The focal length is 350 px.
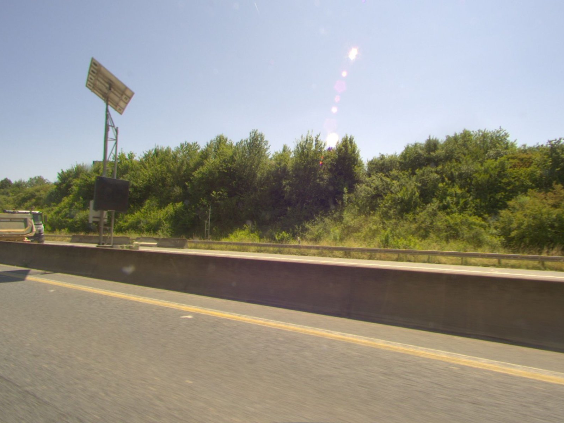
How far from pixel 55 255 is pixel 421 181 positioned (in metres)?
29.2

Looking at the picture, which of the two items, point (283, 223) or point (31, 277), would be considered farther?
point (283, 223)

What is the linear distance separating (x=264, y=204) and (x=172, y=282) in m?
31.7

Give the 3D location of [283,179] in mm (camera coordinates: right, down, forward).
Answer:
(212, -3459, 38758)

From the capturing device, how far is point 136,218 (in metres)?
47.5

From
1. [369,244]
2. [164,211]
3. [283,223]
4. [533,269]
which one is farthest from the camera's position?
[164,211]

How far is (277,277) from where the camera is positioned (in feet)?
21.8

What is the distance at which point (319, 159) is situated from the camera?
122 feet

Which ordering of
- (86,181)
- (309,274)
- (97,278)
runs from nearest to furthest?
(309,274) < (97,278) < (86,181)

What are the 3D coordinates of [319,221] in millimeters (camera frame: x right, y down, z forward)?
(3752, 910, 34032)

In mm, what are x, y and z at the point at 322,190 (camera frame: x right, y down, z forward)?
(4289, -2169, 36743)

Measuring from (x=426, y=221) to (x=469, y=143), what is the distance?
11.1 meters

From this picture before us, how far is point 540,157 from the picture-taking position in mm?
27450

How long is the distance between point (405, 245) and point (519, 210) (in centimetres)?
894

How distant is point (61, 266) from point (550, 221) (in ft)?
87.2

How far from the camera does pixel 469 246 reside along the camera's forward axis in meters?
23.9

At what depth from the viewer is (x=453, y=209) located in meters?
27.8

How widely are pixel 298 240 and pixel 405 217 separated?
9758 millimetres

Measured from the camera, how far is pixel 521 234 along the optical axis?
21.8 meters

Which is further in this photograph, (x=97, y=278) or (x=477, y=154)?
(x=477, y=154)

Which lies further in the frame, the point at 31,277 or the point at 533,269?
the point at 533,269

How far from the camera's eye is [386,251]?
23.4m

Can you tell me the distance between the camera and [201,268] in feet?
25.9
